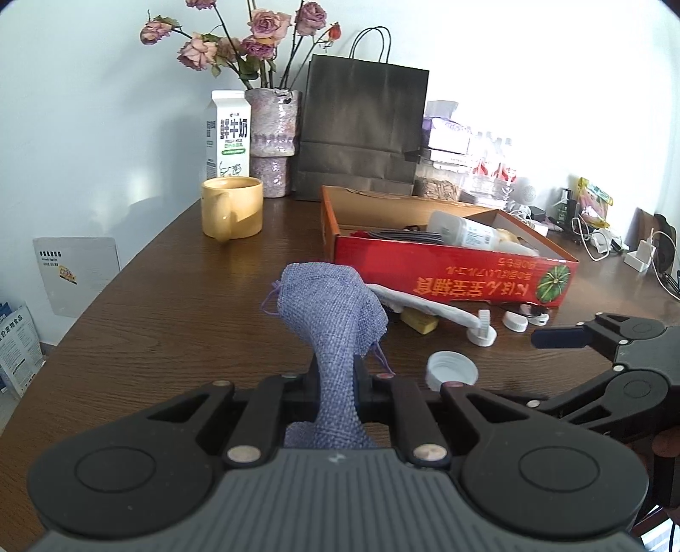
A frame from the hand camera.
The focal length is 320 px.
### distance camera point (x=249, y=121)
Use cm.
Point (x=249, y=121) sits about 57.1 cm away.

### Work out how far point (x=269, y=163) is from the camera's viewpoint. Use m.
It's about 0.631 m away.

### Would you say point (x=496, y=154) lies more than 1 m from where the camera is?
No.

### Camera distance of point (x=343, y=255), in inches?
11.7 in or so.

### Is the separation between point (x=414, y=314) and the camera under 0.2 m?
No.

